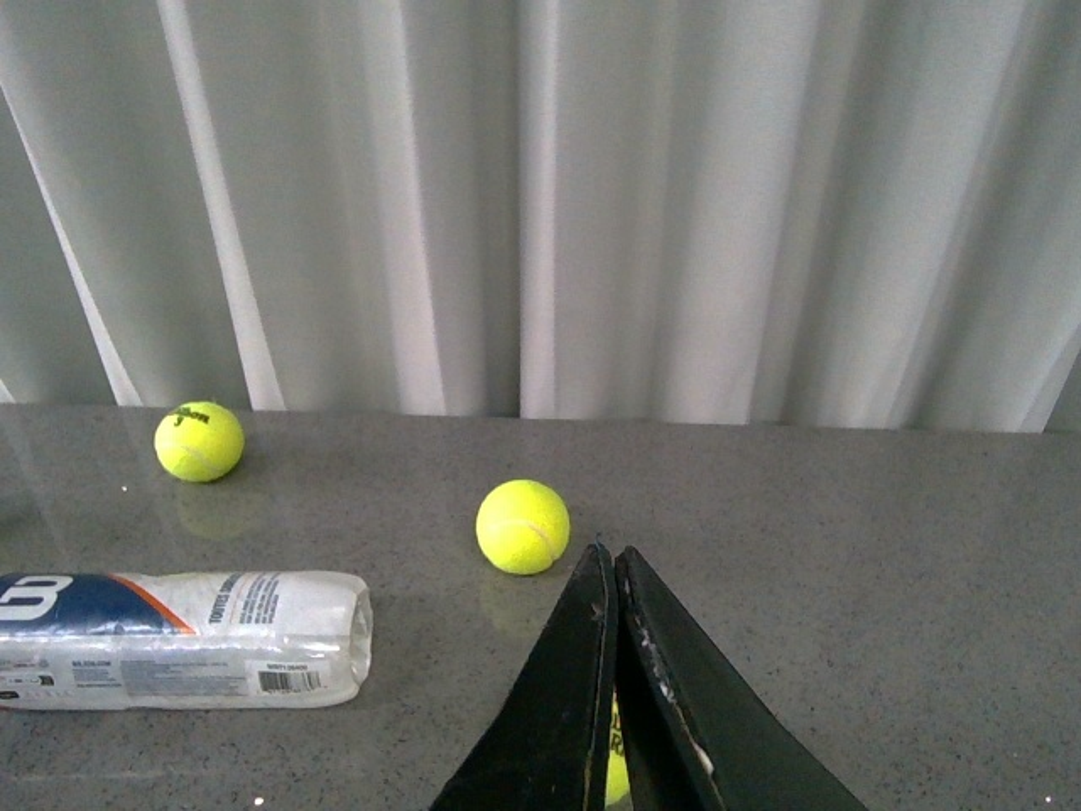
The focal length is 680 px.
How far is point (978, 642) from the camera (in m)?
0.447
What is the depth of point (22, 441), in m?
0.642
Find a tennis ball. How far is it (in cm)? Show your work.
Pixel: (524, 522)
Edge pixels: (477, 527), (570, 527)
Size in pixels = 570 - 477 = 93 px
Real size: about 6.6 cm
Depth = focal length * real size / size in pixels = 680 * 6.6 / 93 = 48.3 cm
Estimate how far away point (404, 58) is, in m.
0.504
